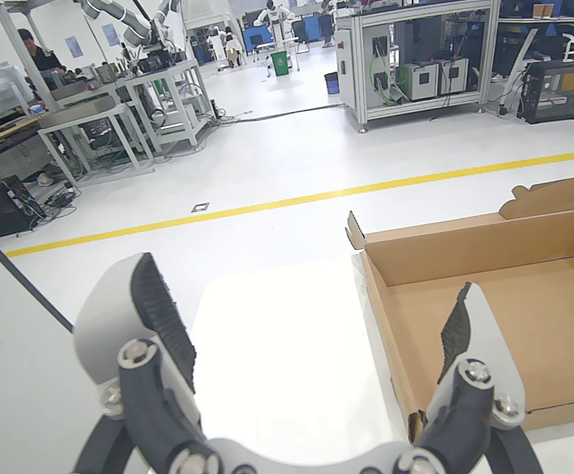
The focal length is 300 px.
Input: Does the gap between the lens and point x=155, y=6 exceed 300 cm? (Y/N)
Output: Y
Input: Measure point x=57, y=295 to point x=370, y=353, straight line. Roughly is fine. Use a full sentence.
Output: A straight line from point x=57, y=295 to point x=370, y=353 would be 213 cm long.
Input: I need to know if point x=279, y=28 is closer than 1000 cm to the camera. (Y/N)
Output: Y
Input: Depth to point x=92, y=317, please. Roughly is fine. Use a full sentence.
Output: Point x=92, y=317 lies at roughly 8 cm from the camera.
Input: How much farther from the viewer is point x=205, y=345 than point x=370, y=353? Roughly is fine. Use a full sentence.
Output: Point x=205, y=345 is farther from the camera than point x=370, y=353 by 5 cm.
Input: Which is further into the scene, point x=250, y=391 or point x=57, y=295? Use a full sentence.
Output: In this photo, of point x=250, y=391 and point x=57, y=295, the more distant one is point x=57, y=295.
